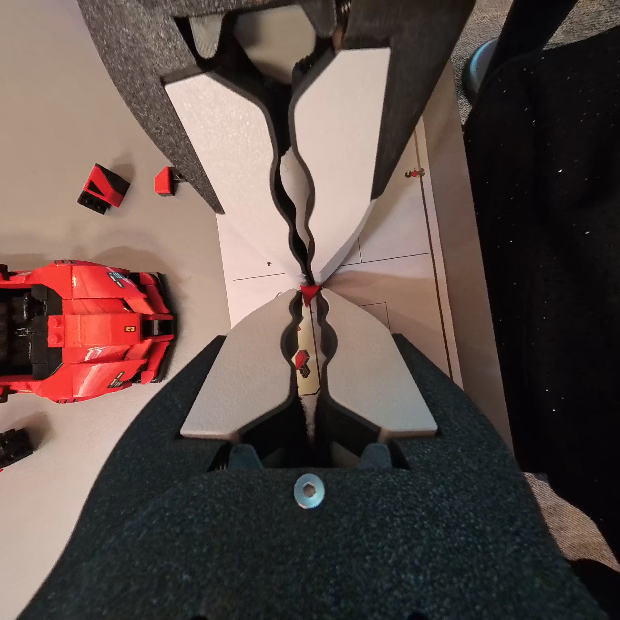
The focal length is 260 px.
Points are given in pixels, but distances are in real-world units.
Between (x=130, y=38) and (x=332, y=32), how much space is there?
0.05 m

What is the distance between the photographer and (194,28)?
64 mm

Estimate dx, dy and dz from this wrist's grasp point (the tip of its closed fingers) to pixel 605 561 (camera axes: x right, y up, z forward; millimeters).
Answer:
(924, -795, 668)

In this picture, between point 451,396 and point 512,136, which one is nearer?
point 451,396

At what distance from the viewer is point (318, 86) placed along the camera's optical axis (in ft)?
0.24

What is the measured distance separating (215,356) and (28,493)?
178 millimetres

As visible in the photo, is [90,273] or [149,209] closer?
[90,273]

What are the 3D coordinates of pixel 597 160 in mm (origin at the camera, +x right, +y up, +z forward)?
(150, 78, 136)

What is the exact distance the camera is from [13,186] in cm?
15.9

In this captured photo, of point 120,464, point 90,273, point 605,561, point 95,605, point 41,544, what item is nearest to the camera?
point 95,605

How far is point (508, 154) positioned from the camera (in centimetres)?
15.7

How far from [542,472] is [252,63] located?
25.4 centimetres

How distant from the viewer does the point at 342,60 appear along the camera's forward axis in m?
0.07

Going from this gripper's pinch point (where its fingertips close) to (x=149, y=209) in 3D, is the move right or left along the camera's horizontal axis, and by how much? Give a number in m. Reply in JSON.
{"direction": "left", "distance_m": 0.096}

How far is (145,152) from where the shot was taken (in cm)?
15.7

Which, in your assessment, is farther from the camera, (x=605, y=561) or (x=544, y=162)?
(x=605, y=561)

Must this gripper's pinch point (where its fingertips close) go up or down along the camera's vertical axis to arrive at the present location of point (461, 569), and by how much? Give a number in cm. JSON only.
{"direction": "down", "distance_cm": 4.9}

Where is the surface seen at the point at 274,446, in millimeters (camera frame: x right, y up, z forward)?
(-10, -39, 74)

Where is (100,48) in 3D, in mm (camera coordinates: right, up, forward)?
(-54, 68, 68)

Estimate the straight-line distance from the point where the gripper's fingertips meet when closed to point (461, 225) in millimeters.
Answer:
97

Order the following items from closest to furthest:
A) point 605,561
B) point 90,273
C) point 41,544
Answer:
point 90,273 → point 41,544 → point 605,561

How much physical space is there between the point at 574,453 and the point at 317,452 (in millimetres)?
144

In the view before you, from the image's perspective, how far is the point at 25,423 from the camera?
6.12 inches

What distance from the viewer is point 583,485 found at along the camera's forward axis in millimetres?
147

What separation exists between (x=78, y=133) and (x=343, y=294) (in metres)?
0.19

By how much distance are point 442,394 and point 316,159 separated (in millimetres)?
82

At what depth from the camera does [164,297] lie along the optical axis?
15.2 centimetres
